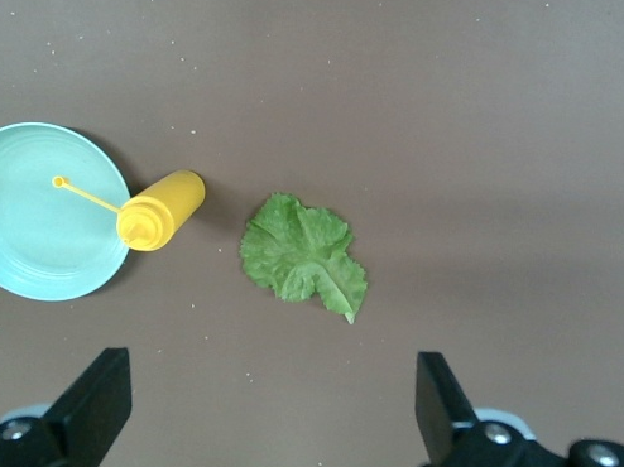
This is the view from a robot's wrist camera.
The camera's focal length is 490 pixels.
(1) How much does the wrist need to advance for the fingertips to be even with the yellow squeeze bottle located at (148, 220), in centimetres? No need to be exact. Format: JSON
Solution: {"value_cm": 23}
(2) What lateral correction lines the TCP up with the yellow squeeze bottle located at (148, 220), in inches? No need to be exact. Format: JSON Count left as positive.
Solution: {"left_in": 5}
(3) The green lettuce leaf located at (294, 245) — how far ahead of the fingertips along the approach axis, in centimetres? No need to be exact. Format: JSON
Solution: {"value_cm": 38}
